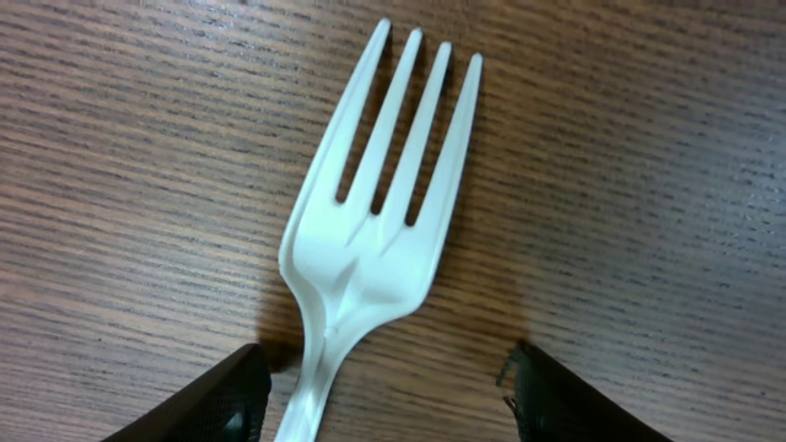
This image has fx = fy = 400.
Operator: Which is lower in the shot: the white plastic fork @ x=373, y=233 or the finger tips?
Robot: The finger tips are lower in the shot.
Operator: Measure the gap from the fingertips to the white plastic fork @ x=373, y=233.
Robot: The white plastic fork @ x=373, y=233 is located 0.034 m from the end effector's fingertips.
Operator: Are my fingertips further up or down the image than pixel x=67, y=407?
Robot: In the image, the fingertips appear further up.
